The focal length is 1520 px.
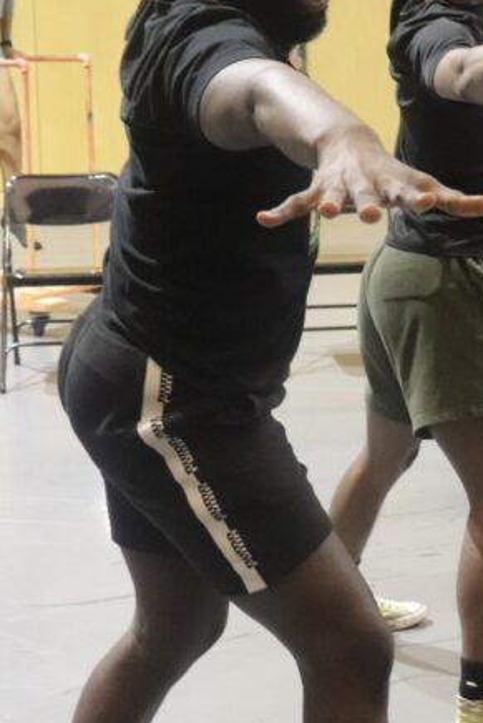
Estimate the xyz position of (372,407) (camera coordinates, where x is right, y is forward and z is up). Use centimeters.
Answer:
(25, 293, -9)

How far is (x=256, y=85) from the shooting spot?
4.79 feet

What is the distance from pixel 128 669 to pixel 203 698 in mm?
904

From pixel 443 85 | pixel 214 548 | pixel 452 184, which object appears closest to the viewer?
pixel 214 548

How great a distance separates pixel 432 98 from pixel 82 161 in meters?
7.91

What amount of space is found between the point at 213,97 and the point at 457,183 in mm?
1178

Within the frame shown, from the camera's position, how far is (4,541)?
3953mm

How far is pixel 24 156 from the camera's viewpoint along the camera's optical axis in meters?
7.34

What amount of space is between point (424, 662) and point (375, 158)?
207 centimetres

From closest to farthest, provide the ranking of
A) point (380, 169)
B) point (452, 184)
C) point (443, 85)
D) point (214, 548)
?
point (380, 169), point (214, 548), point (443, 85), point (452, 184)

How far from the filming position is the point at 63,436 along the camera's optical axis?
4.91m

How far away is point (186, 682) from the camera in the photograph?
3.07m

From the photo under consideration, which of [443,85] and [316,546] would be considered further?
[443,85]

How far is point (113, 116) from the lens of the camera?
10.5 m

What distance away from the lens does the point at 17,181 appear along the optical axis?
5.81m

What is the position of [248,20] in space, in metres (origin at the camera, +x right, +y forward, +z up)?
(0.01, 1.67, 0.37)

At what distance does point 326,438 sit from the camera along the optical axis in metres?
4.83

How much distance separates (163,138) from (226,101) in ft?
0.80

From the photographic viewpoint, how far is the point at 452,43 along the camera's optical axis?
2.38m

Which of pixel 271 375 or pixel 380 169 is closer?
pixel 380 169

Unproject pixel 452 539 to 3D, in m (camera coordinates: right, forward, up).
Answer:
(0.54, 3.90, -0.46)

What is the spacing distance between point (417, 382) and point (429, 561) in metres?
1.23
